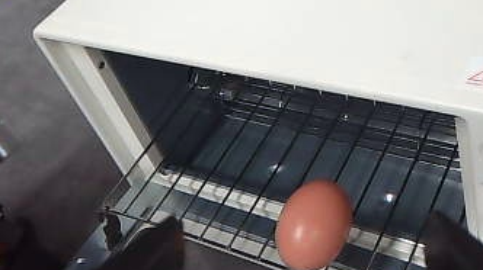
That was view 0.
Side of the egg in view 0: right.
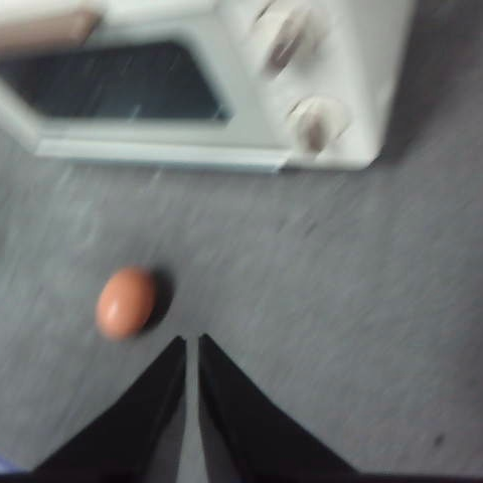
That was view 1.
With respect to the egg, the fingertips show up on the right side of the frame.
